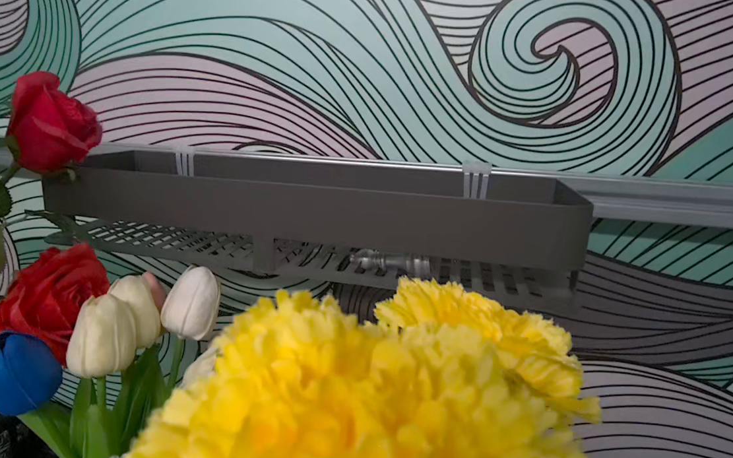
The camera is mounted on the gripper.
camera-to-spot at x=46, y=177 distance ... 312 mm.
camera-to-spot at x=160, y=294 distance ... 292 mm.
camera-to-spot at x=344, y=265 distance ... 311 mm.
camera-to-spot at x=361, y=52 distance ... 418 mm.
